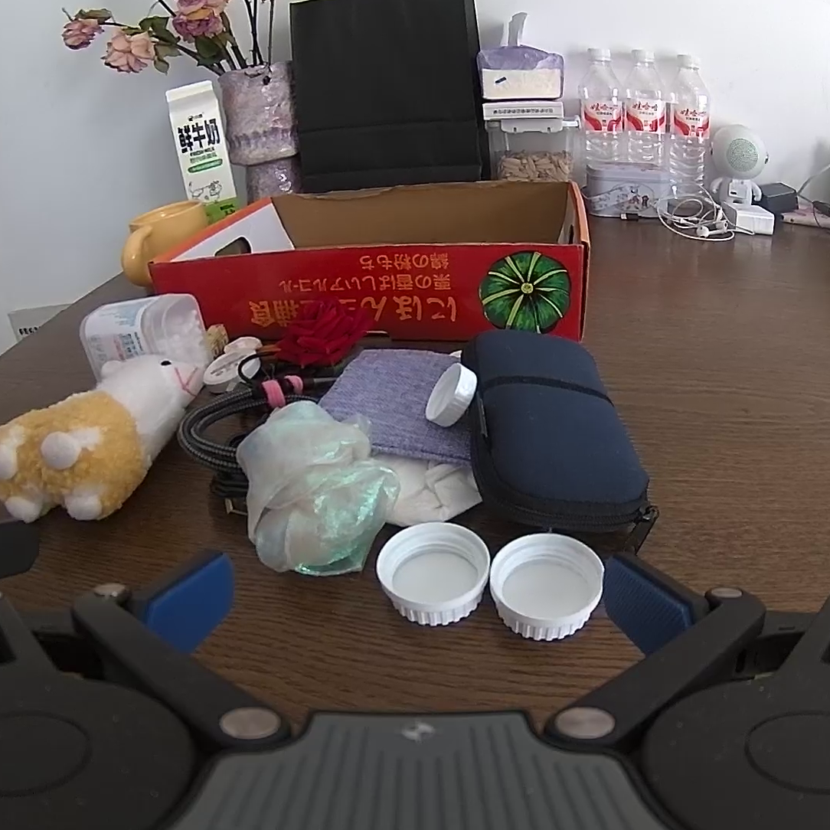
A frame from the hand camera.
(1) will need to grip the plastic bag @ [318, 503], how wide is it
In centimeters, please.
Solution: 6cm
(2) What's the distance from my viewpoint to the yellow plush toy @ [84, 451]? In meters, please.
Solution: 0.23m
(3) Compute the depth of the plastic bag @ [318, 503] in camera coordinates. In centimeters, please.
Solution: 20cm
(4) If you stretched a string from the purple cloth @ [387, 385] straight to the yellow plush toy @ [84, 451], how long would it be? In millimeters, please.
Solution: 156mm
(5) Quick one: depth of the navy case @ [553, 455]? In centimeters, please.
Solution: 21cm
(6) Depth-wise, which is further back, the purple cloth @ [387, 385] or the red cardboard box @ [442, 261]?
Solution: the red cardboard box
